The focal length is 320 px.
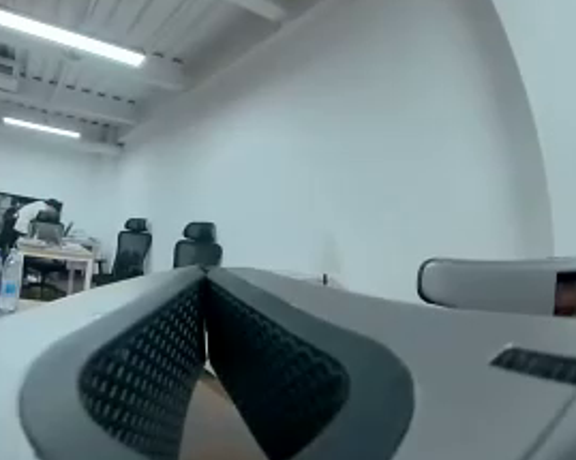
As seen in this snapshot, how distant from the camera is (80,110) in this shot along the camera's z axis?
3.88 meters

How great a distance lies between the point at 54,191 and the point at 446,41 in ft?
18.11

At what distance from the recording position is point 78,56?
6.606 feet

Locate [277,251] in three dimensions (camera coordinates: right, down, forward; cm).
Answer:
(-7.2, 15.1, 236.9)

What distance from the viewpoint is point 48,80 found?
338.3cm

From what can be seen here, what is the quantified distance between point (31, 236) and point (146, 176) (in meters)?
1.70

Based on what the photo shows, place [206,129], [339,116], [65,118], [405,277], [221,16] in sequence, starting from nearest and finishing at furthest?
[405,277]
[339,116]
[221,16]
[206,129]
[65,118]

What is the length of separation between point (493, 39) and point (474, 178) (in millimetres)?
652

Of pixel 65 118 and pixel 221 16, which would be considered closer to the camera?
pixel 221 16

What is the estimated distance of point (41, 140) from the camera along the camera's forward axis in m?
4.19

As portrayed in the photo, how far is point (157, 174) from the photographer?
386.5 centimetres

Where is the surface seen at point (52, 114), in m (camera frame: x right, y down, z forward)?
(-3.718, -1.605, 4.025)

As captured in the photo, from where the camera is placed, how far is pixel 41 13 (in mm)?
1970

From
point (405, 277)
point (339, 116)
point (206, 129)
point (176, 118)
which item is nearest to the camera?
point (405, 277)

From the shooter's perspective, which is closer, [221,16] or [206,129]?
[221,16]

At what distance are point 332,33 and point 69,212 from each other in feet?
16.10

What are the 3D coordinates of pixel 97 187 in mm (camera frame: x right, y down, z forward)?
(-3195, -555, 4912)

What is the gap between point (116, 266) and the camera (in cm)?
388.3

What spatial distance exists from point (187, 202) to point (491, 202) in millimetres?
2700

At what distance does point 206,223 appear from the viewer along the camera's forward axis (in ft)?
9.54

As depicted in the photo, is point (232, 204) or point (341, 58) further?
point (232, 204)

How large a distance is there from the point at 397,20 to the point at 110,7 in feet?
7.94

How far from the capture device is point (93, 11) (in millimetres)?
2095
